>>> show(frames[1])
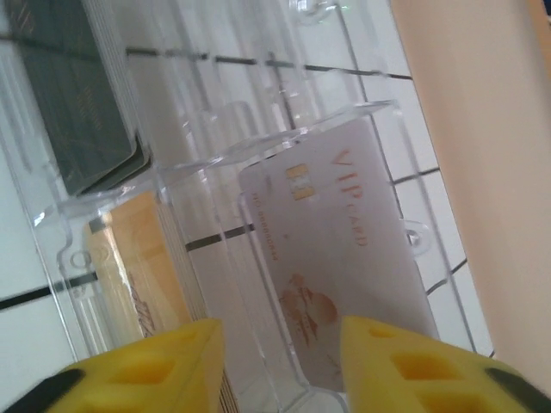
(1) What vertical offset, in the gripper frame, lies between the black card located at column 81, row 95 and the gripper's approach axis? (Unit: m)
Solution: Go 0.057 m up.
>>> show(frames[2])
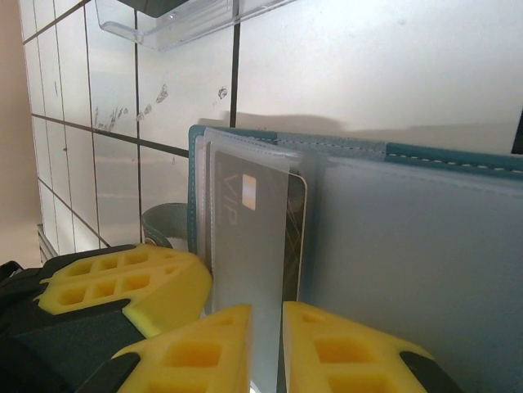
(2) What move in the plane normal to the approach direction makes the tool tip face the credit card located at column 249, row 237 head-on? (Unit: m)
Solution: Move the gripper 0.006 m left and 0.008 m up.
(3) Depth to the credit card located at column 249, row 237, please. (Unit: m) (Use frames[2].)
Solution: Somewhere near 0.118 m.
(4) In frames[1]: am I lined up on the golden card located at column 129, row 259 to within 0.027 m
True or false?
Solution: false
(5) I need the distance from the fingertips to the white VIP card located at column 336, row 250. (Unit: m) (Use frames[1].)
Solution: My estimate: 0.034 m.
